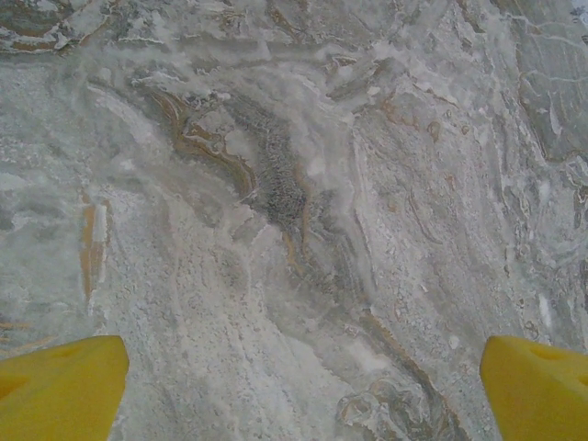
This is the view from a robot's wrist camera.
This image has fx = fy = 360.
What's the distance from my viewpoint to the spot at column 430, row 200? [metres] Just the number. 0.279
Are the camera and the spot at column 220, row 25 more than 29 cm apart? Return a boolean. False
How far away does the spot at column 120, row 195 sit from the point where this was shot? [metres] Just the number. 0.193
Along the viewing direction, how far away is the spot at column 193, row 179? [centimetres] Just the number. 20.8
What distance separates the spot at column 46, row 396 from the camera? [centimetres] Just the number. 6.4
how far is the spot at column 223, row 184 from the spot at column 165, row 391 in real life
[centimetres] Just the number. 12.1
